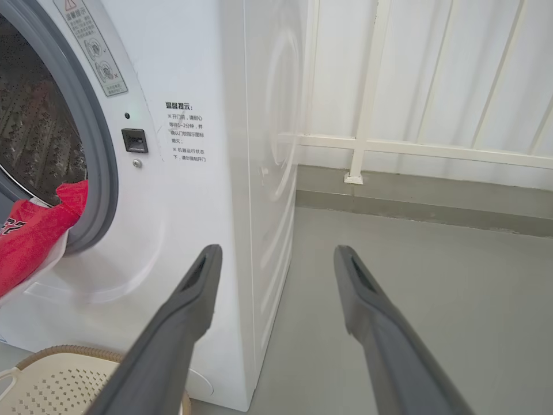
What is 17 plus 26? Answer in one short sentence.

17 plus 26 is 43.

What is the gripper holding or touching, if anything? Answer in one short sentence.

The gripper is not holding anything.

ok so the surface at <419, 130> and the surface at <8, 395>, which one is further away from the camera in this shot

The surface at <419, 130>

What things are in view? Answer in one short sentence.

There is a white washing machine with an open door hole, a red cloth, a light-coloured basket, a white railing and a gripper's two fingers.

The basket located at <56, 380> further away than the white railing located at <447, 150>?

No

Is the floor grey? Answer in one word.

Yes

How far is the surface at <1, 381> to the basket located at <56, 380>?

7.4cm

